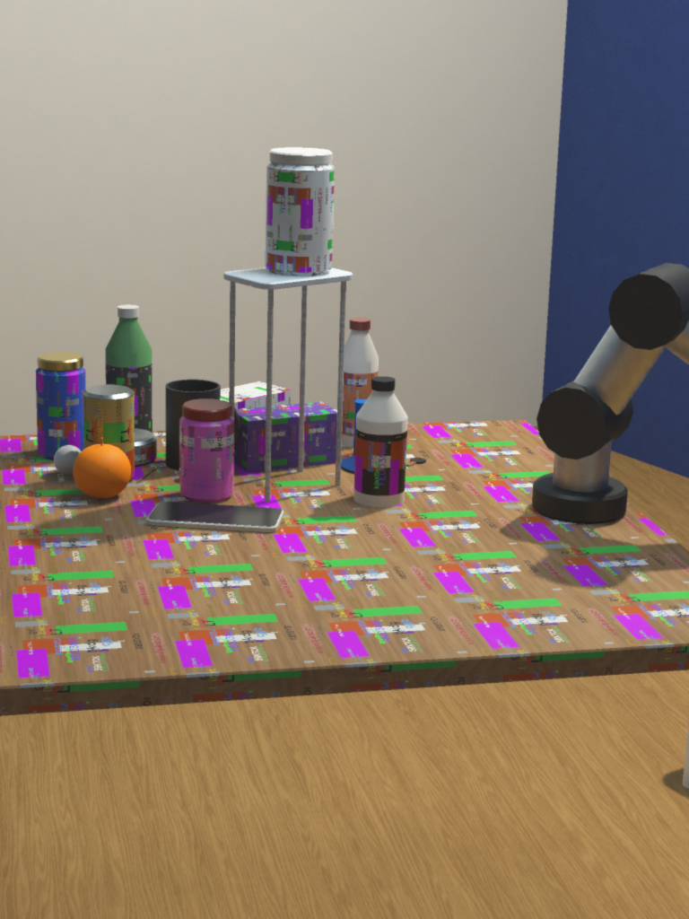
Operator: Please tell me the depth of the jar located at (59,401) as seen from the camera. Measure in meters.
Robot: 2.22
Operator: Which is farther from the spot the photo was taken from, the bottle located at (380,447) or the spot at pixel (4,231)?
Robot: spot at pixel (4,231)
Operator: please estimate depth for the ball located at (65,459)
Measure in meters.
Robot: 2.16
